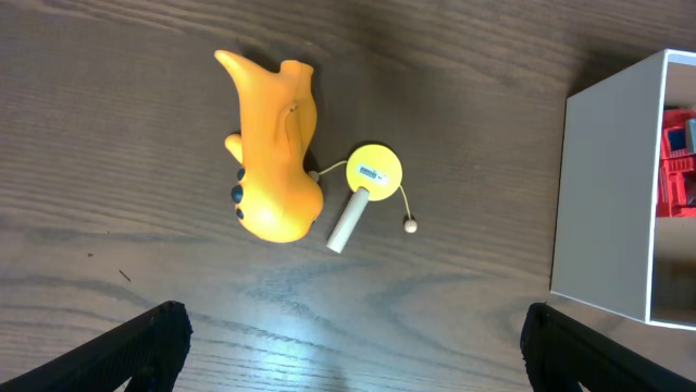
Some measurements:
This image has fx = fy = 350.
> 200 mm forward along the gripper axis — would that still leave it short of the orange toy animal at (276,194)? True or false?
False
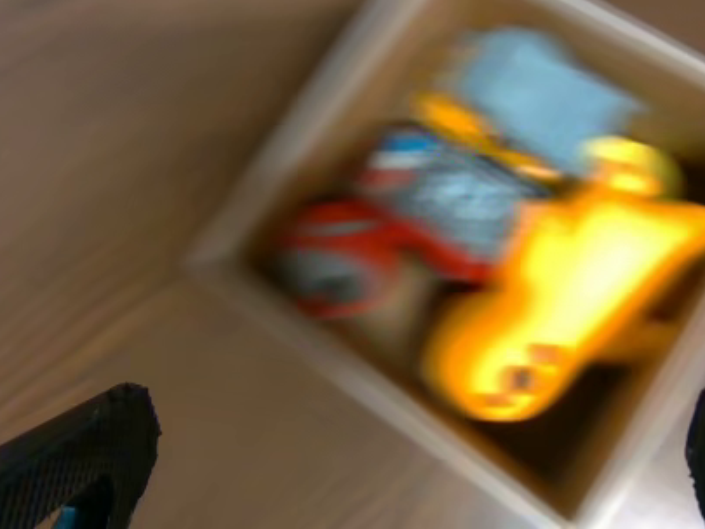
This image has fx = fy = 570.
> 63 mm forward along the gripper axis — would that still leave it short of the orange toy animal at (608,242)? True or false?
True
